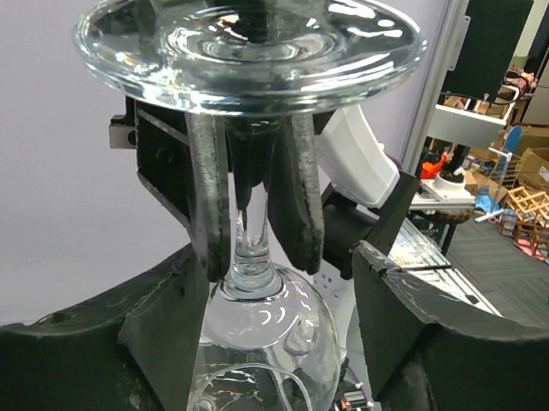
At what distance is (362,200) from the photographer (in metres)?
0.42

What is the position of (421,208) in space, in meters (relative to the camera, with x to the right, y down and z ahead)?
(0.538, 0.009, 1.421)

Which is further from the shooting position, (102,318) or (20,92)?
(20,92)

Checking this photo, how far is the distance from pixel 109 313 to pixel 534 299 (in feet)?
9.17

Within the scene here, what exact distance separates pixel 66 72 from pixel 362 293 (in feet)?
2.15

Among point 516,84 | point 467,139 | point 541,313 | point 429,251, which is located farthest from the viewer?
point 516,84

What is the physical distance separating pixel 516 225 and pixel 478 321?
3.39 meters

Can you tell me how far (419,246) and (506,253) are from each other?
78.75 inches

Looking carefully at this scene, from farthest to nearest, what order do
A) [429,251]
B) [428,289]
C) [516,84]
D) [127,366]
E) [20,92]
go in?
[516,84] → [429,251] → [20,92] → [428,289] → [127,366]

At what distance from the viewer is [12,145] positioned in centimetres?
65.7

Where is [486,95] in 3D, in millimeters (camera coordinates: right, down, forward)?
(482, -250, 868)

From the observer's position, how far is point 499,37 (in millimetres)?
804

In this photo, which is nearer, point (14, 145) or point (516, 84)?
point (14, 145)

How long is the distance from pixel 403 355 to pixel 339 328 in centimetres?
48.1

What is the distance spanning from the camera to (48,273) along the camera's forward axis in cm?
78.7

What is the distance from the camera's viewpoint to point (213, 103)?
0.09 meters

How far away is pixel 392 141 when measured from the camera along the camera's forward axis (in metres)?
0.81

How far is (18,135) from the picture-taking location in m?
0.65

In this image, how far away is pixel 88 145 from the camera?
68.5cm

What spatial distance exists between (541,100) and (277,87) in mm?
4936

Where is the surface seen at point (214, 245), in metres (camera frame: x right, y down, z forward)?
(-0.014, 0.009, 0.089)

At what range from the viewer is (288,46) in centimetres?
9.9

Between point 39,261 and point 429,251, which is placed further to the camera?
point 429,251
